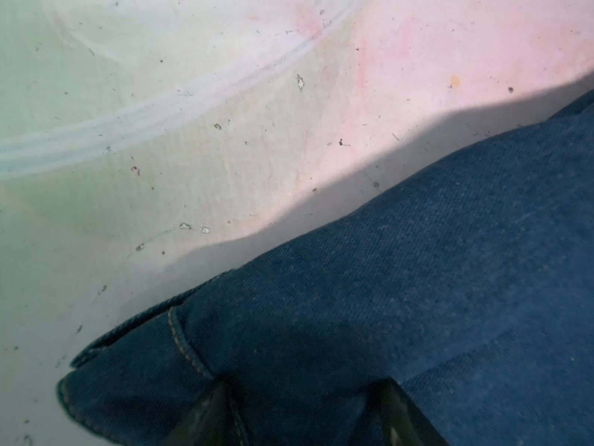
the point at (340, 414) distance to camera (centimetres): 8.8
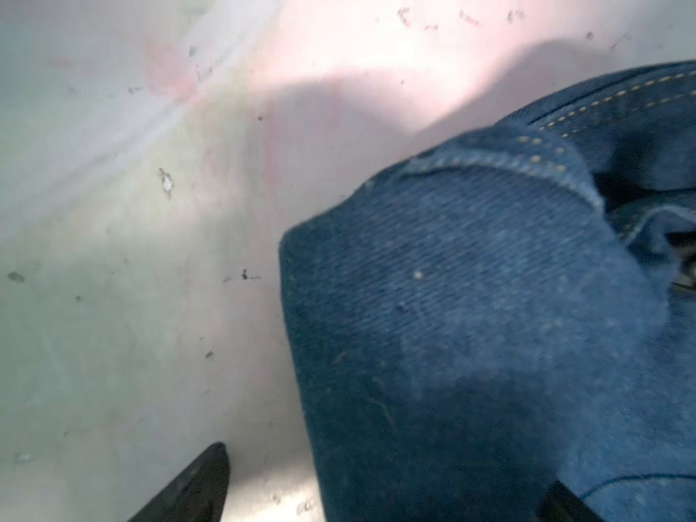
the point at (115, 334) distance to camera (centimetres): 9.2
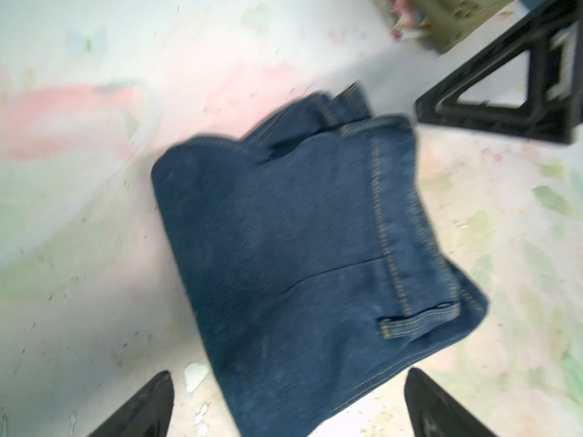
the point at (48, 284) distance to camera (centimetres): 19.6
